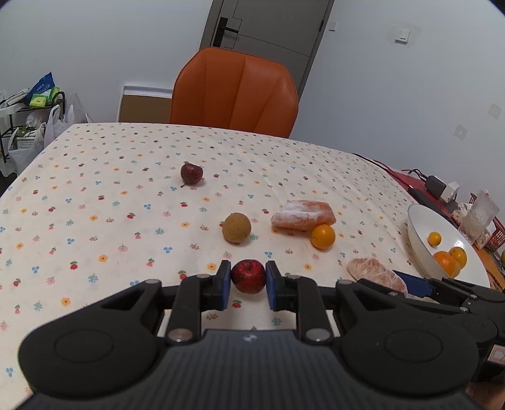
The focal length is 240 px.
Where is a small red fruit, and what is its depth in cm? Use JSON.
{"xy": [248, 277], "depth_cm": 13.5}
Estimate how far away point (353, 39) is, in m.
1.148
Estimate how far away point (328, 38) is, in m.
1.371
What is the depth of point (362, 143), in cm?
119.4
